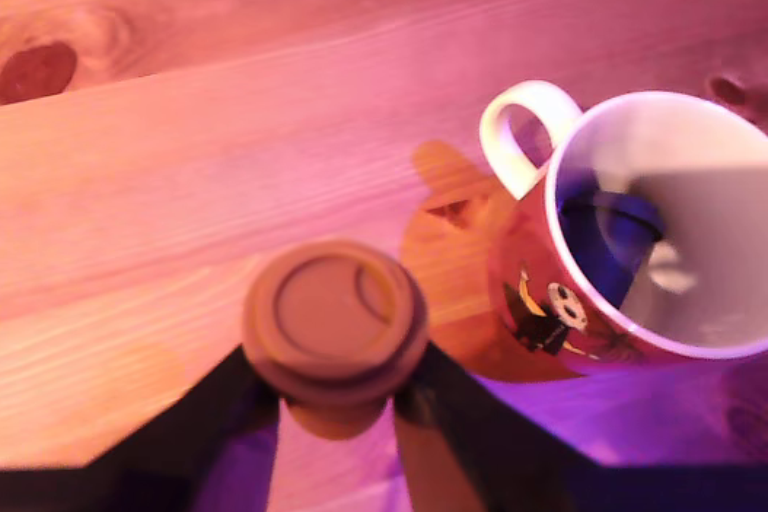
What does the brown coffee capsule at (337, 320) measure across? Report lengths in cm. 3
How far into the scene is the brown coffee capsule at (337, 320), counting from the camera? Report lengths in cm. 10
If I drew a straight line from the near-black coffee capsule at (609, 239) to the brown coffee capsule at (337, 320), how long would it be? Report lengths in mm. 168
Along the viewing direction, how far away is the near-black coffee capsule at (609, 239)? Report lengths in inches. 9
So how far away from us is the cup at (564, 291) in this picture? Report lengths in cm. 19
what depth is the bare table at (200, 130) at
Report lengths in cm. 28
